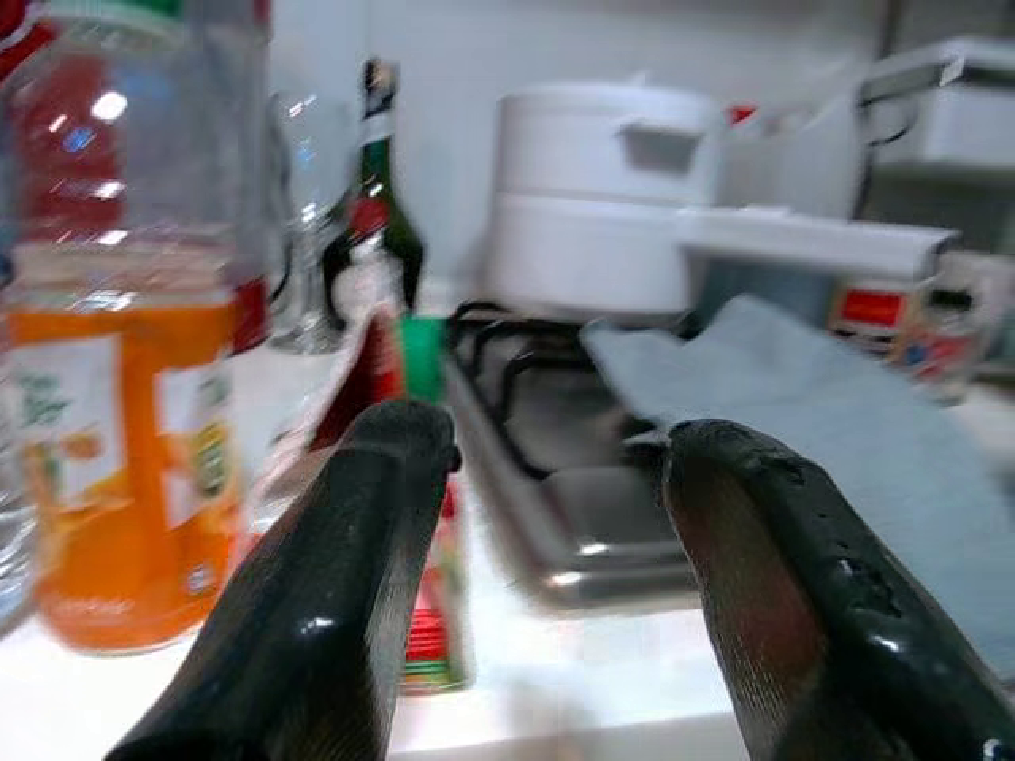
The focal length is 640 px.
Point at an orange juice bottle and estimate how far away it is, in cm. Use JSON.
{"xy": [121, 379], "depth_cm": 16.1}
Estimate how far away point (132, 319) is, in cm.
15.9
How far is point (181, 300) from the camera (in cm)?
16.5
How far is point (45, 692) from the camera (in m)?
0.167
